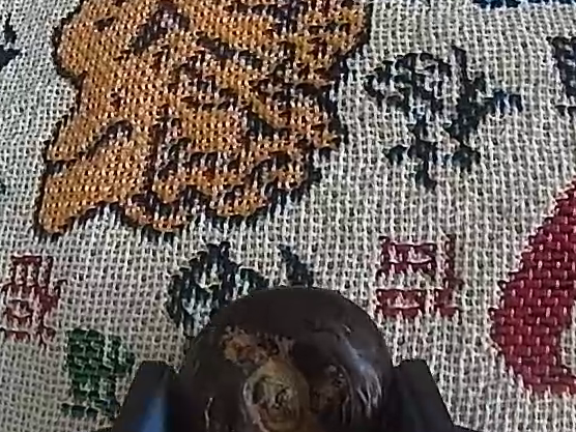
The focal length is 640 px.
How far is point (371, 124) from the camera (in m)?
0.143
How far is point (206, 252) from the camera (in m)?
0.146
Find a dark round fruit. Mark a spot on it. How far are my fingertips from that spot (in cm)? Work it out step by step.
Where the fingertips would meet: pixel (283, 392), depth ≈ 12.9 cm
Dark round fruit: pixel (283, 389), depth ≈ 10.3 cm
Ahead = object depth - fingertip depth = 10.3 - 12.9 = -2.6 cm
Right of the fingertips ≈ 0.0 cm
Down from the fingertips ≈ -0.8 cm
Straight-line distance = sqrt(ahead^2 + right^2 + down^2) = sqrt((-2.6)^2 + 0.0^2 + (-0.8)^2) = 2.7 cm
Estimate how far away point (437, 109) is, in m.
0.140
